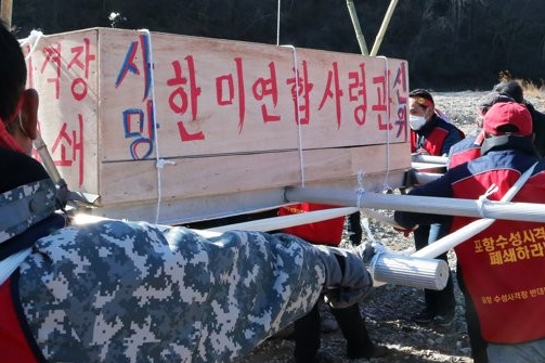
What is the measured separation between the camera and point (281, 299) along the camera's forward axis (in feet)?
4.43

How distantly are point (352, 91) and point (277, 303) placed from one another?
2.25m

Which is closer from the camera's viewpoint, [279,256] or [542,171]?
[279,256]

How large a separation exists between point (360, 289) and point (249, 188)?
1.40m

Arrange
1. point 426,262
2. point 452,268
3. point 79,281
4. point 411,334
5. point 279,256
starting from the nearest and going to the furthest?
1. point 79,281
2. point 279,256
3. point 426,262
4. point 411,334
5. point 452,268

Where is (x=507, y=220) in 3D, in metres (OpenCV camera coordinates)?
(0.96, 0.16, 3.12)

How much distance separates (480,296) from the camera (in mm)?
3200

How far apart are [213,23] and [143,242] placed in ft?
104

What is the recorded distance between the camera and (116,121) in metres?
2.45

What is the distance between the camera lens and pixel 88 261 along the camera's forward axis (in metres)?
1.15

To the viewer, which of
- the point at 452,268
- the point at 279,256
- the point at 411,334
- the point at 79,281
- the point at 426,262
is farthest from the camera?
the point at 452,268

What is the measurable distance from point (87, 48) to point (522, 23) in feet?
135

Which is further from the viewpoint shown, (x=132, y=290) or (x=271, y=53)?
(x=271, y=53)

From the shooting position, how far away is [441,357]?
205 inches

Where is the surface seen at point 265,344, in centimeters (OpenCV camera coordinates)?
(-4, 110, 523)

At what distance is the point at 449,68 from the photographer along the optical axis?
37163 millimetres

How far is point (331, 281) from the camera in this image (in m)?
1.54

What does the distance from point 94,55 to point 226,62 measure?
0.58m

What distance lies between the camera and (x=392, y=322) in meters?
5.90

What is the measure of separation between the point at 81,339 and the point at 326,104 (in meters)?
2.31

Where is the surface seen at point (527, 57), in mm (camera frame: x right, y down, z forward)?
(13540, -6581, 40048)

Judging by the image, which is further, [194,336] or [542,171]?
[542,171]

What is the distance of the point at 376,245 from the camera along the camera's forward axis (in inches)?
86.8
